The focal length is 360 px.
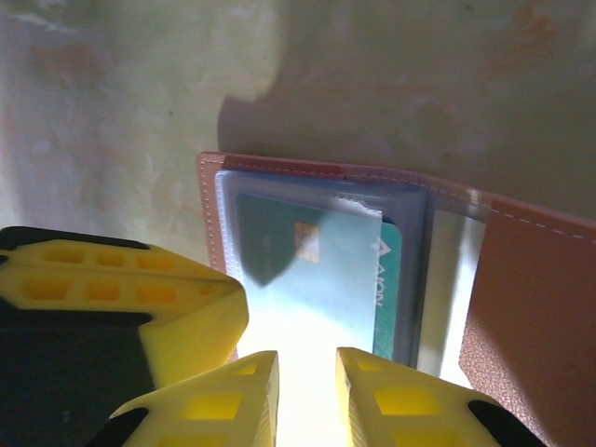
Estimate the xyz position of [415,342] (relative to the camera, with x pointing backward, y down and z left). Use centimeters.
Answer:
(-10.4, 3.4, -3.3)

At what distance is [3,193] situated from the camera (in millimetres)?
286

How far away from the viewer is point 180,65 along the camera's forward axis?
129 mm

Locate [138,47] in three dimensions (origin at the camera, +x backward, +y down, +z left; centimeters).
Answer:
(-13.9, -6.8, 6.3)

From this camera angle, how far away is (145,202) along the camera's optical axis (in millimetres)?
171

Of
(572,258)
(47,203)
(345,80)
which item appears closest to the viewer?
(572,258)

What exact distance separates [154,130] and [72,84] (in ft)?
0.211

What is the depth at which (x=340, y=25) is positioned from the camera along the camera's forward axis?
0.302 feet

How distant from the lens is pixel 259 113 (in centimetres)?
11.6

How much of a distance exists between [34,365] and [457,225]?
0.097 meters

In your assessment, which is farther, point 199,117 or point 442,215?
point 199,117

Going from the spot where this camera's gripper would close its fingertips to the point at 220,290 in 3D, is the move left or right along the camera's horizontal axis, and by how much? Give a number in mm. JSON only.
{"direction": "left", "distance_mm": 25}

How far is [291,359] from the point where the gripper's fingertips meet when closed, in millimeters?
33

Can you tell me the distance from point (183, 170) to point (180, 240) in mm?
35

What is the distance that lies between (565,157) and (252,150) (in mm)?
87

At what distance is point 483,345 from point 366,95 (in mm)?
69

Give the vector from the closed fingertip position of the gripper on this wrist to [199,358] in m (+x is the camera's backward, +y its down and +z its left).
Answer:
(-0.001, -0.001, 0.028)

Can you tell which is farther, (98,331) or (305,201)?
(305,201)

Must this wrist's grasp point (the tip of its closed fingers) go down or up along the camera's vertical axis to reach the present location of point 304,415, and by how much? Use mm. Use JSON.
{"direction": "down", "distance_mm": 38}

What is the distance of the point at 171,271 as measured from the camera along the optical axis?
0.109 metres

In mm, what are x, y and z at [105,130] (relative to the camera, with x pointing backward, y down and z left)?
(-171, -44, 93)

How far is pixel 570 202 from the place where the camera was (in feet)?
0.249

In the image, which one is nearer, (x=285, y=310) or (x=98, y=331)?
(x=98, y=331)

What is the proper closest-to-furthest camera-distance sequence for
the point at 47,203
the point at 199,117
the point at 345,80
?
the point at 345,80 < the point at 199,117 < the point at 47,203

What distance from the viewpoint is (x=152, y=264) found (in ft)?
0.363

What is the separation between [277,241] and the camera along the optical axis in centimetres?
10.7

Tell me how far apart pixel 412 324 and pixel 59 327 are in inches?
3.32
